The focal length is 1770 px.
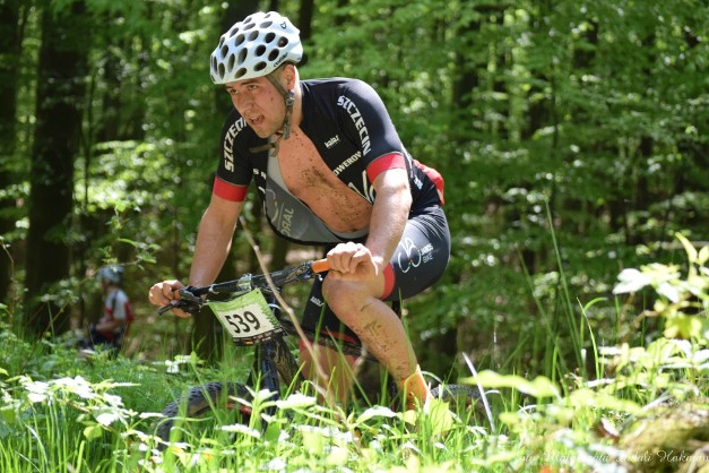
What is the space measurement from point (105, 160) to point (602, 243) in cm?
824

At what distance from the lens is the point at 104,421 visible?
518cm

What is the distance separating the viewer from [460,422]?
6.17m

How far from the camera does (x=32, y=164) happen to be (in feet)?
76.6

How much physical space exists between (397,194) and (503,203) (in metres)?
19.9

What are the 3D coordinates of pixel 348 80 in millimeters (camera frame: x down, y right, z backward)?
(-688, -25, -7821)

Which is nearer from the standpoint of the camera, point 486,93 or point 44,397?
point 44,397

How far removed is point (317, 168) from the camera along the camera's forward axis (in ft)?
26.3

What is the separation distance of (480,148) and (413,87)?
5812mm

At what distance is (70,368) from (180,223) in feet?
37.2

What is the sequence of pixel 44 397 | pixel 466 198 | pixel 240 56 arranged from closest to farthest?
pixel 44 397 < pixel 240 56 < pixel 466 198

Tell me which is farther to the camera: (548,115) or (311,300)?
(548,115)

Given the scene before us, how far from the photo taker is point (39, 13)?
26.9 meters

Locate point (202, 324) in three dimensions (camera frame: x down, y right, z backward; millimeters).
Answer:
(1037, -1793, -20905)

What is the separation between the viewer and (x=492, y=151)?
20438 millimetres

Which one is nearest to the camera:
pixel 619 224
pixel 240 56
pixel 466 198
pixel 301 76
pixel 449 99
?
pixel 240 56

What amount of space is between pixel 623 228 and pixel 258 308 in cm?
1630

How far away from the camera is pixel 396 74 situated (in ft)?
58.1

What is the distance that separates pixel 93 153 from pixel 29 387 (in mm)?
22411

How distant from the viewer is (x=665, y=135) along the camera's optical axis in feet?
54.4

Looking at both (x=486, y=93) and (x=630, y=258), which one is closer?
(x=630, y=258)

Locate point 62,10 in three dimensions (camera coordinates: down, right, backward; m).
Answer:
(-2.57, -3.32, -20.11)

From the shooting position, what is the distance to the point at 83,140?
2505 cm
